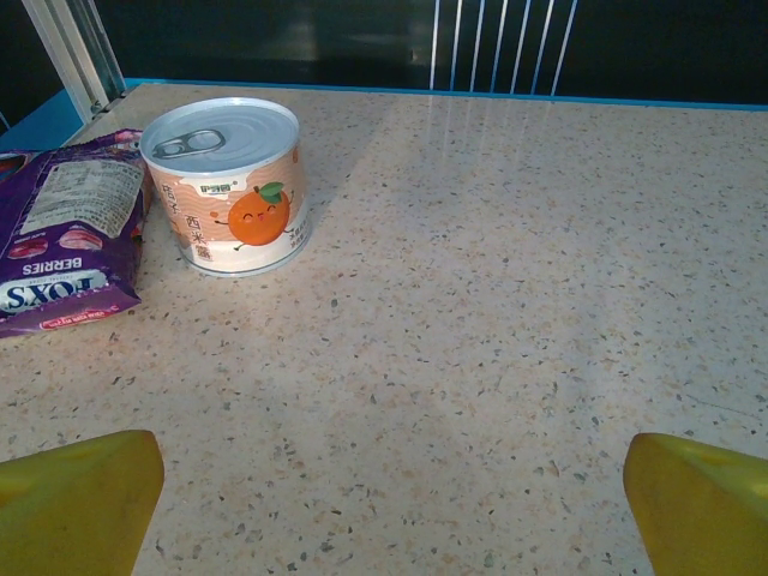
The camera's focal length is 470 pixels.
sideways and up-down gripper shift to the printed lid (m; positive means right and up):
[-0.083, 0.036]
